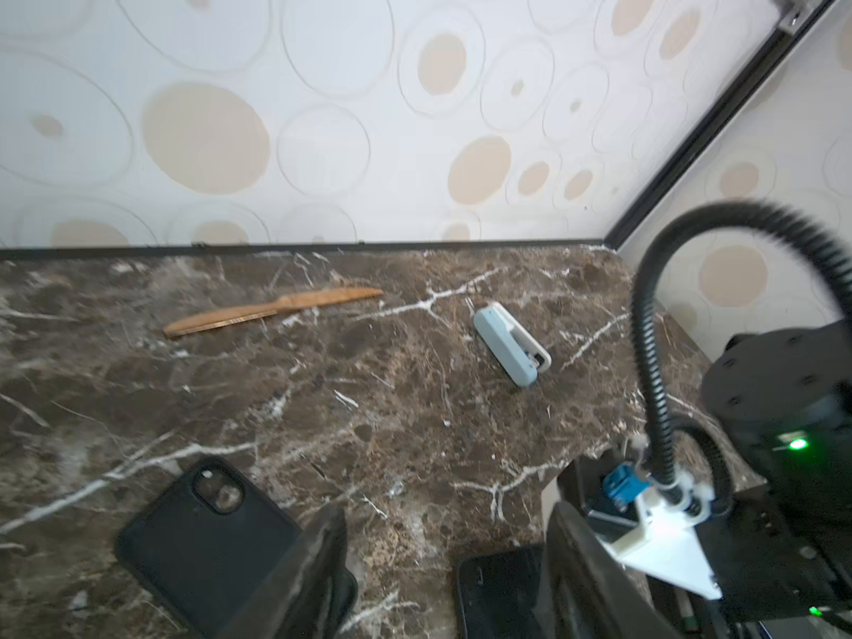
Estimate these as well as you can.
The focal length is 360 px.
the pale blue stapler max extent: 10.0cm.
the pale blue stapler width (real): 5.0cm.
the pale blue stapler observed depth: 42.5cm.
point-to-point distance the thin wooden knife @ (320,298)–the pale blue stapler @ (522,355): 24.1cm.
